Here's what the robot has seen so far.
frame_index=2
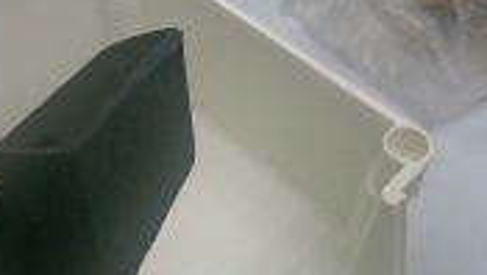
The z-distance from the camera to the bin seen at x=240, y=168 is 304 mm.
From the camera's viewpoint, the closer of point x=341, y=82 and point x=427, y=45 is point x=341, y=82.
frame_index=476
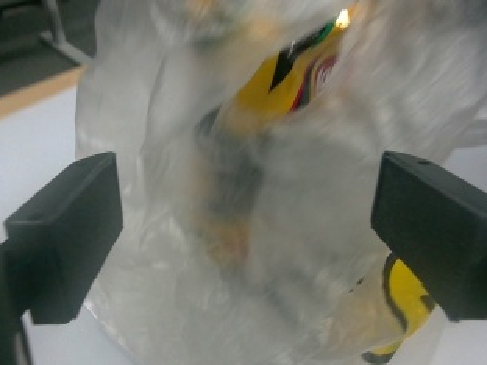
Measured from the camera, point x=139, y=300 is 207 mm away.
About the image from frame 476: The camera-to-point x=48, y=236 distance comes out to 64 mm.
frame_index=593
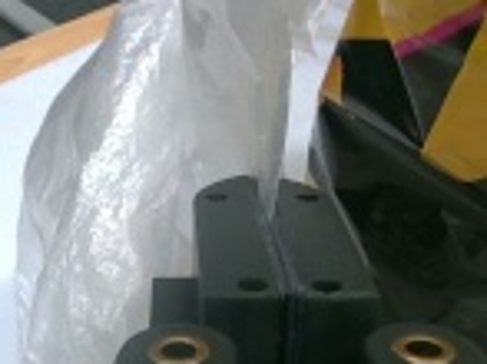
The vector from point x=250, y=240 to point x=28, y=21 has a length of 1685 mm.
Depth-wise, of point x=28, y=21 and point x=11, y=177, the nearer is point x=11, y=177.
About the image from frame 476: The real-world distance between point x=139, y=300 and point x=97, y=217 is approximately 140 mm.
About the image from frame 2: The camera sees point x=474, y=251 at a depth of 270 mm.
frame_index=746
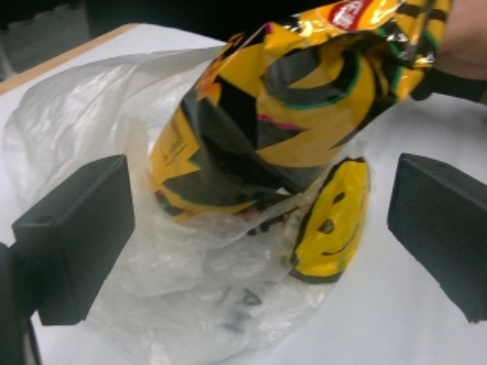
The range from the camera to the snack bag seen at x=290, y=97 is 136 mm.
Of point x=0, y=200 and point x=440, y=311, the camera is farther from point x=0, y=200.
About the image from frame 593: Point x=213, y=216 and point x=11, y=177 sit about 245 mm from each other.
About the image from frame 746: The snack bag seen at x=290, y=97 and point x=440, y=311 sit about 182 mm from each other.
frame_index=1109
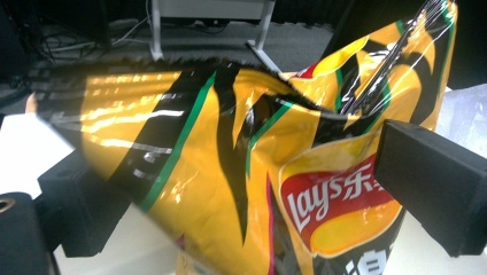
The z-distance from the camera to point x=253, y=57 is 1821 mm.
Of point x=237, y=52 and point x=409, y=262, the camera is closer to point x=409, y=262.
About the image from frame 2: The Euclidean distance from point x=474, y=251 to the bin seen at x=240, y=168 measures 119 mm.
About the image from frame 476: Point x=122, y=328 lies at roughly 203 mm from the camera.
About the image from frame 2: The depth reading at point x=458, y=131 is 317 mm.
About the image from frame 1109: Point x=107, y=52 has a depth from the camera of 1505 mm.
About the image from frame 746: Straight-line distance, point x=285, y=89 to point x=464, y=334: 195 mm.
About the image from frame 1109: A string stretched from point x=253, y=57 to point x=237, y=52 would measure 128 mm.
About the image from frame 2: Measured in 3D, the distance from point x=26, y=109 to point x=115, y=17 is 62 mm.
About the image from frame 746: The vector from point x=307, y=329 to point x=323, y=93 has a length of 147 mm.
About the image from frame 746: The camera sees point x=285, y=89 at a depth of 134 mm.
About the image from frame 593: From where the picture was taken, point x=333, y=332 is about 82 mm away.
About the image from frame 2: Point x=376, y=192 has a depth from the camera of 225 mm.
